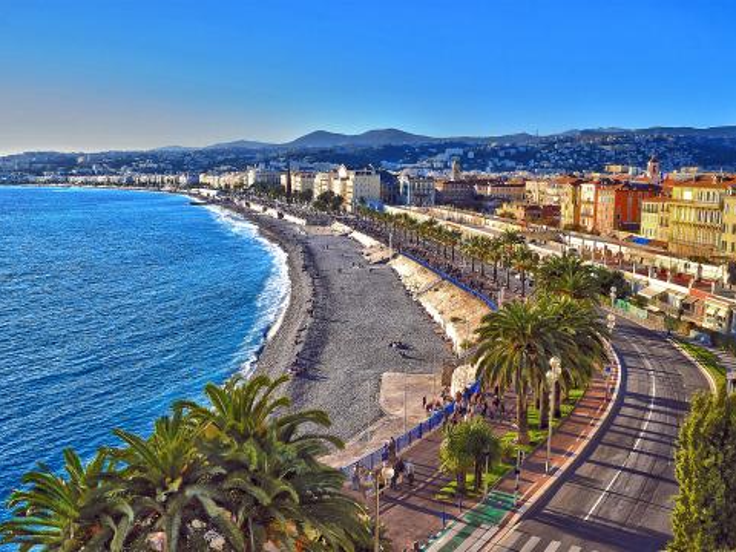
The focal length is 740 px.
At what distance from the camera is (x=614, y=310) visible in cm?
6126

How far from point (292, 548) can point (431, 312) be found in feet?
207

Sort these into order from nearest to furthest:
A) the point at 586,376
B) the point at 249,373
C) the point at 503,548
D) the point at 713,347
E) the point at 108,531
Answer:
the point at 108,531 → the point at 503,548 → the point at 586,376 → the point at 713,347 → the point at 249,373

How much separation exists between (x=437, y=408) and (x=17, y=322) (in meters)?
52.8

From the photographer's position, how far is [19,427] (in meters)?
46.0

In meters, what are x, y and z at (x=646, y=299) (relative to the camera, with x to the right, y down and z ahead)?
(22.94, 1.97, 61.66)

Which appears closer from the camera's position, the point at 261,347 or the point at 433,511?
the point at 433,511

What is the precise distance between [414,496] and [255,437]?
10.6 meters

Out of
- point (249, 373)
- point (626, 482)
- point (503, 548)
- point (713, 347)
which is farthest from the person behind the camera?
point (249, 373)

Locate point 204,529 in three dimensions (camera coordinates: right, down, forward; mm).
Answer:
(-3571, 5550, 16170)

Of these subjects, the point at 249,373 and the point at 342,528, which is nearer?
the point at 342,528

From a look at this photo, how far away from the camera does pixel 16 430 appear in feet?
149

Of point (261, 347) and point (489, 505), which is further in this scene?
point (261, 347)

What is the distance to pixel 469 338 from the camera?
60602 millimetres

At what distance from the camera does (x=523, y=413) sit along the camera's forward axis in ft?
104

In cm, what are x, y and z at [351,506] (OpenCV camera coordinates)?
(-38, 537, 1726)

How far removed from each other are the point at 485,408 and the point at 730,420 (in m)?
19.3

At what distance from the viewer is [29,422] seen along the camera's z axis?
154 feet

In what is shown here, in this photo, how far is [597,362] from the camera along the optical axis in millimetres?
34421

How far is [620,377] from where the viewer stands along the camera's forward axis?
40.6 meters

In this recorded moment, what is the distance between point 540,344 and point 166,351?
4170 cm

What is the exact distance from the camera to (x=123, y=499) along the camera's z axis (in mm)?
15298

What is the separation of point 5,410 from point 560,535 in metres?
39.6
